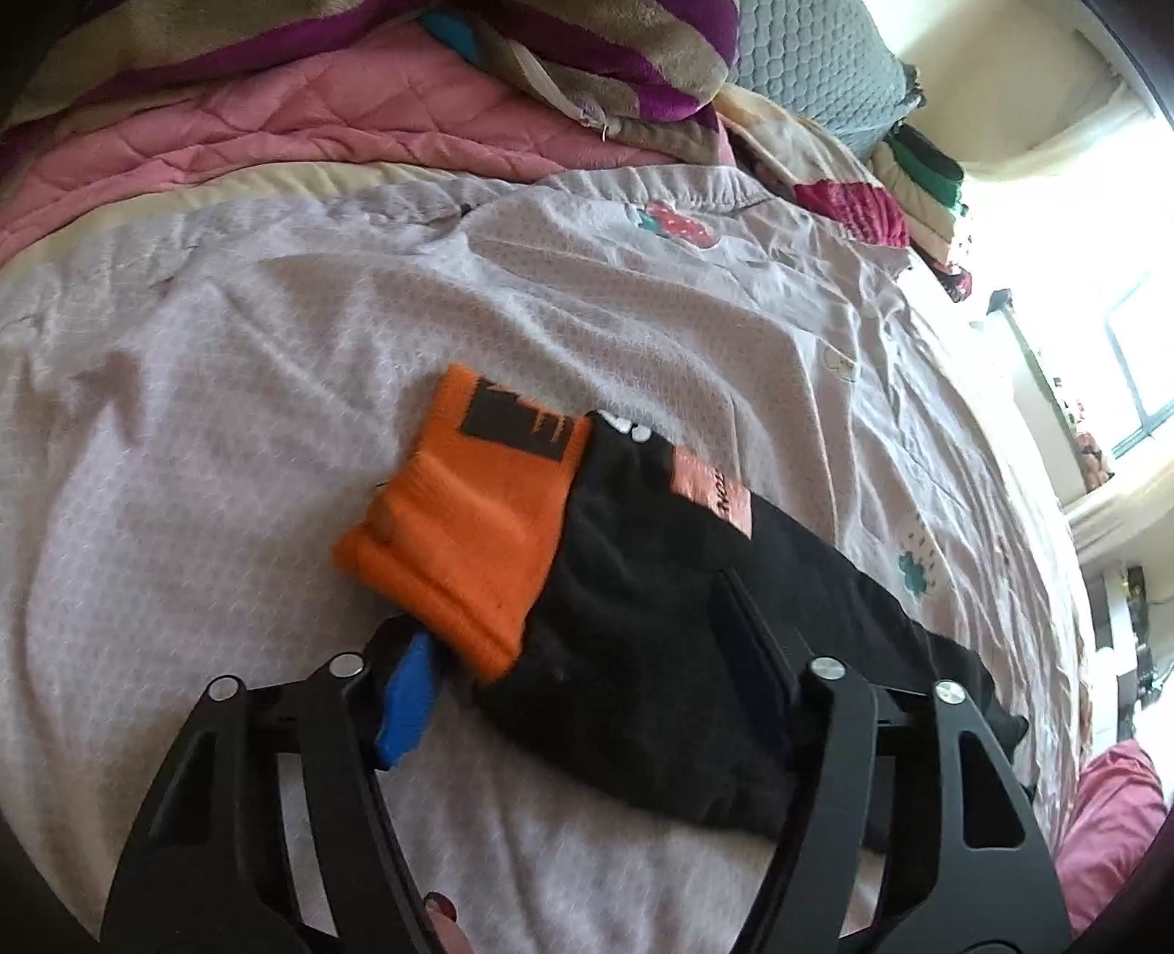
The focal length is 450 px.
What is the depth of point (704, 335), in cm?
20.2
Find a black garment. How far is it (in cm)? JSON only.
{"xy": [617, 687], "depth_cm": 10.9}
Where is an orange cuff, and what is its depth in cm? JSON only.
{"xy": [458, 538], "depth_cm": 10.6}
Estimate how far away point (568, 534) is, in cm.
12.7
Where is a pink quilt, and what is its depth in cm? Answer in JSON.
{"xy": [450, 120], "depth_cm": 20.4}
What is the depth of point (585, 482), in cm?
13.8
